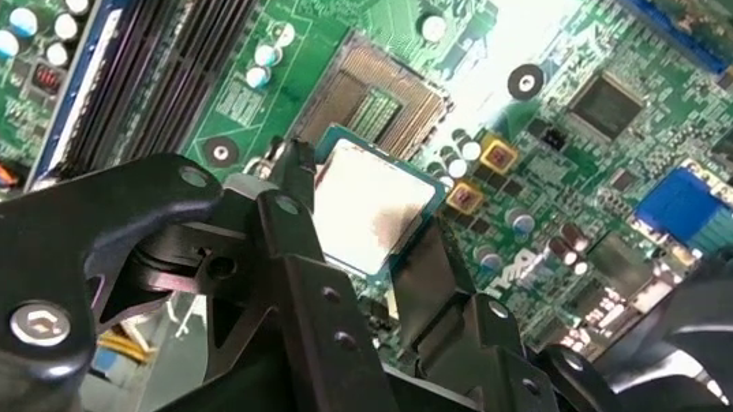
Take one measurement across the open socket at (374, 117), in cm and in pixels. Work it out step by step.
Real size ≈ 4.0 cm
Endpoints: (320, 81), (417, 146)
Size in pixels = √((417 − 320)² + (146 − 81)²) = 117 px
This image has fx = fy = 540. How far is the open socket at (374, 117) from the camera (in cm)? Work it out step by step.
Distance = focal length × real size / size in pixels = 540 × 4.0 / 117 = 18.5 cm
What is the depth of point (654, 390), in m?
0.17
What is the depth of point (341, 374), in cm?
7.4
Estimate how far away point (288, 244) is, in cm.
10.0
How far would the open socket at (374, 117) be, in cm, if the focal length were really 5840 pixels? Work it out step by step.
Distance = focal length × real size / size in pixels = 5840 × 4.0 / 117 = 199.7 cm
